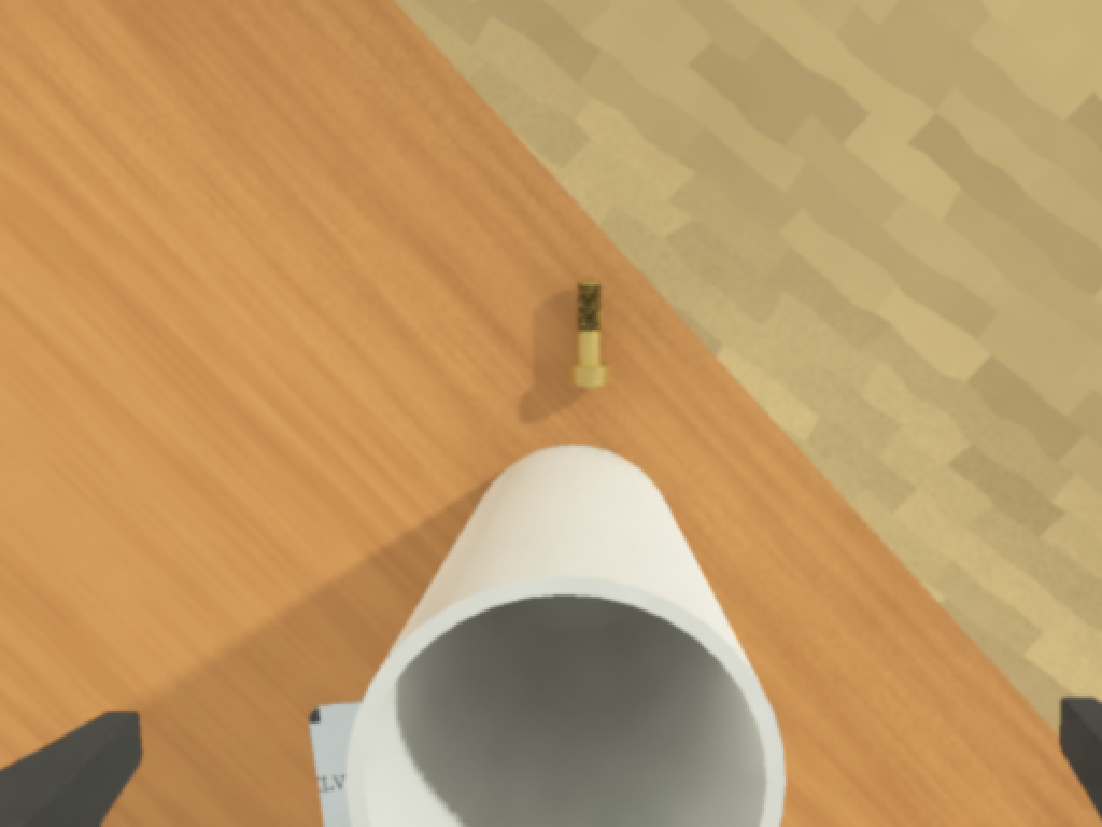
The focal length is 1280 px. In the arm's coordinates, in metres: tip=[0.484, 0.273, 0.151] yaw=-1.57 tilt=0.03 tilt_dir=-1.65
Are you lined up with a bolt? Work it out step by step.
Bolt: at (588, 339)
Going straight down, the gripper lands at: (590, 390)
Error right in the image ≈ 0.000 m
Error up in the image ≈ 0.014 m
Image right, in the arm's axes = (cos(yaw), sin(yaw)) = (cos(-1.57), sin(-1.57)) = (0.001, -1.000)
Image up, in the arm's axes = (-sin(yaw), cos(yaw)) = (1.000, 0.001)
Move = error right * image right + error up * image up = 0.000 * (0.001, -1.000) + 0.014 * (1.000, 0.001) = (0.014, 0.000) m
Target = tip + move = (0.484, 0.273) + (0.014, 0.000) = (0.498, 0.273) m
Distance to move = sqrt(0.014^2 + 0.000^2) = 0.014 m
Lined up (within 0.02 m)? 0.014 < 0.02, so yes
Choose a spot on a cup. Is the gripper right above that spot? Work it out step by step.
Cup: at (567, 673)
Going straight down, the gripper lands at: (590, 390)
Error right in the image ≈ -0.007 m
Error up in the image ≈ -0.062 m
Image right, in the arm's axes = (cos(yaw), sin(yaw)) = (cos(-1.57), sin(-1.57)) = (0.001, -1.000)
Image up, in the arm's axes = (-sin(yaw), cos(yaw)) = (1.000, 0.001)
Move = error right * image right + error up * image up = -0.007 * (0.001, -1.000) + (-0.062) * (1.000, 0.001) = (-0.062, 0.007) m
Target = tip + move = (0.484, 0.273) + (-0.062, 0.007) = (0.422, 0.280) m
Distance to move = sqrt((-0.062)^2 + 0.007^2) = 0.062 m
Lined up (within 0.02 m)? 0.062 >= 0.02, so no
